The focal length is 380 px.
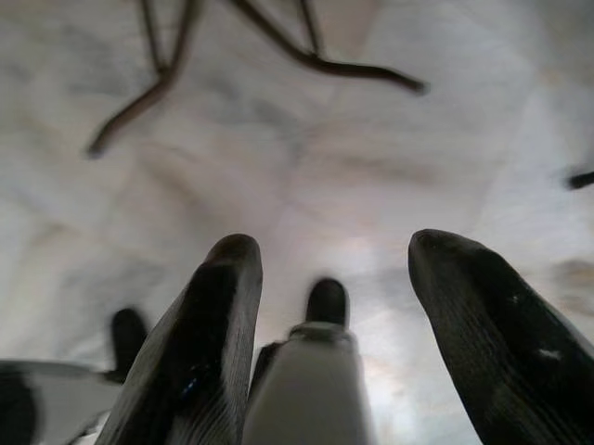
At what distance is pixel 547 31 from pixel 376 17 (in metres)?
0.36

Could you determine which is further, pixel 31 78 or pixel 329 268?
pixel 31 78

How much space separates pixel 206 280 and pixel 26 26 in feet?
3.40

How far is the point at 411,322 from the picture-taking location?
616 mm

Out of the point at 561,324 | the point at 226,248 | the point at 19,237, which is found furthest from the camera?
the point at 19,237

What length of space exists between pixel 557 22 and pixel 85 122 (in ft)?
3.33

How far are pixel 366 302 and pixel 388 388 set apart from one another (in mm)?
138

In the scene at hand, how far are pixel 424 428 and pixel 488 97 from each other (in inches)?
24.43

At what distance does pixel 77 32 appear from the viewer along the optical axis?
0.81 m

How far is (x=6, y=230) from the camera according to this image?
2.417ft

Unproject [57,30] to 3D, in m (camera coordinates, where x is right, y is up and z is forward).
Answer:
(-0.522, 0.415, 0.814)

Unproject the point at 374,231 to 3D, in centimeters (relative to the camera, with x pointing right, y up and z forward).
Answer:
(13.4, -1.9, 64.9)

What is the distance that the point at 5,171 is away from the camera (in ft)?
2.53

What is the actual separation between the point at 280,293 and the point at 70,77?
0.65 metres

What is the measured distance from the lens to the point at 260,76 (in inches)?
29.03

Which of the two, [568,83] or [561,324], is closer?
[561,324]

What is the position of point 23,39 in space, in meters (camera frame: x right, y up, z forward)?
(-0.594, 0.394, 0.815)

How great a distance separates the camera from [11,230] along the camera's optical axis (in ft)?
2.42

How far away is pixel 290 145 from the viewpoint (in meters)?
0.69

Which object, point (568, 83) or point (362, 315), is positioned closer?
point (362, 315)

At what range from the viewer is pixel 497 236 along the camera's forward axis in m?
0.64

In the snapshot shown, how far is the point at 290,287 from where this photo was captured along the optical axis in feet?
2.09

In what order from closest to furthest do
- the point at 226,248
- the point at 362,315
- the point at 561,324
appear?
the point at 561,324 → the point at 226,248 → the point at 362,315
